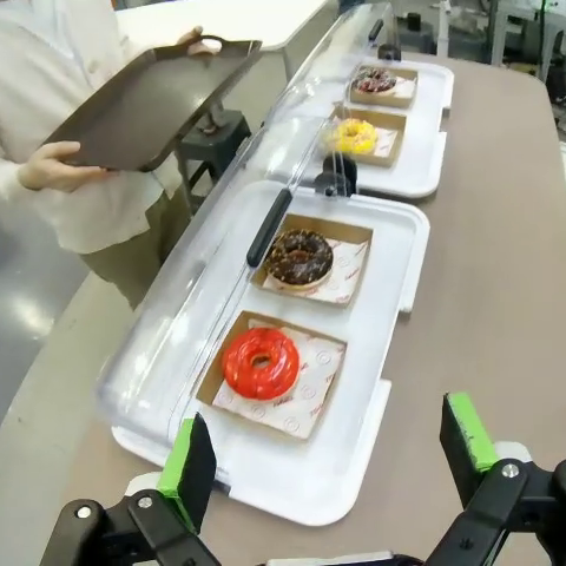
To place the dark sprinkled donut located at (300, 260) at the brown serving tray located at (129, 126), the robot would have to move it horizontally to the left in the image.
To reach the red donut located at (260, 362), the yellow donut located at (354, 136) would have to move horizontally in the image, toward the left.
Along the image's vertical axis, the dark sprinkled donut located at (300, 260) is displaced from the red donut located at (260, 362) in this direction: up.
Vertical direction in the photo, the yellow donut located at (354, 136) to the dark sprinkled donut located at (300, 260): down.
